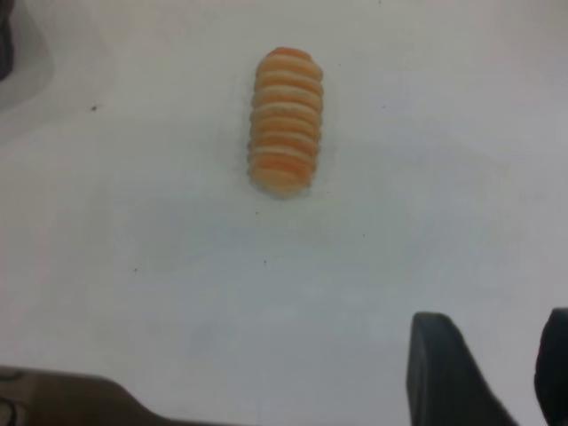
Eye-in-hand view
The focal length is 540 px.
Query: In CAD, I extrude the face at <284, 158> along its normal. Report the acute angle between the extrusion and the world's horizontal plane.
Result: 77°
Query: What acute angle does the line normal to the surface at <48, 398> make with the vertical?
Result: 3°
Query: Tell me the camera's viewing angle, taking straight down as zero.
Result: 26°
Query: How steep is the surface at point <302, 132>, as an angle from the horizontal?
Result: 23°
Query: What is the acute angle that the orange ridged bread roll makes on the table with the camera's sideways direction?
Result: 87°
